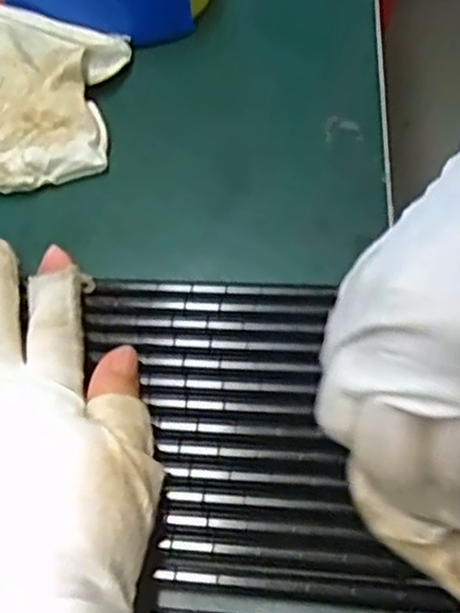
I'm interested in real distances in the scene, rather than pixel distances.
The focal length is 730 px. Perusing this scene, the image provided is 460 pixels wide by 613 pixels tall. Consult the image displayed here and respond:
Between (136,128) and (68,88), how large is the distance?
0.040 meters

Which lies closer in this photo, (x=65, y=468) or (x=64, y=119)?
(x=65, y=468)

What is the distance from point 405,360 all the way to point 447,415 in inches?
0.67

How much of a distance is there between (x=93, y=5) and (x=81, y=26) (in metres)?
0.013

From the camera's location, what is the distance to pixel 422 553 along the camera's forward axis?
8.85 inches

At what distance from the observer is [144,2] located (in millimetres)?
351

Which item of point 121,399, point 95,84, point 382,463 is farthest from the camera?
point 95,84

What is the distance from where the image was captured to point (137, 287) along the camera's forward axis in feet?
0.972

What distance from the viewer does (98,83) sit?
0.351m

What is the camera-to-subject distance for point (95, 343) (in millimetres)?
284

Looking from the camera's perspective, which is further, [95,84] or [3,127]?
[95,84]

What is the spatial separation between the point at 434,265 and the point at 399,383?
1.29 inches

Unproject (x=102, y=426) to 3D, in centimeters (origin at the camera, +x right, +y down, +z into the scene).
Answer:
(-4.2, 4.0, 24.4)

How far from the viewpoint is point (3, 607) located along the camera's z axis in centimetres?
19.5

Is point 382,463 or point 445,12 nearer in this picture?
point 382,463

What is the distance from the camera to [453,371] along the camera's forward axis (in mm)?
190

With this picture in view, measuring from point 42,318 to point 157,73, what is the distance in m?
0.157

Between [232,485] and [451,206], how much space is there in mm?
117

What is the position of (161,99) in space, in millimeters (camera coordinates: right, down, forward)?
(-34, -103, 358)

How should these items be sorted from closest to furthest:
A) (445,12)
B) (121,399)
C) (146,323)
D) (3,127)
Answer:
(121,399)
(146,323)
(3,127)
(445,12)

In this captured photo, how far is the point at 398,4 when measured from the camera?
59.09 inches

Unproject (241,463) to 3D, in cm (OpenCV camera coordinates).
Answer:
(0.3, 5.4, 26.0)

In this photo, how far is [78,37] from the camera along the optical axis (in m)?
0.364
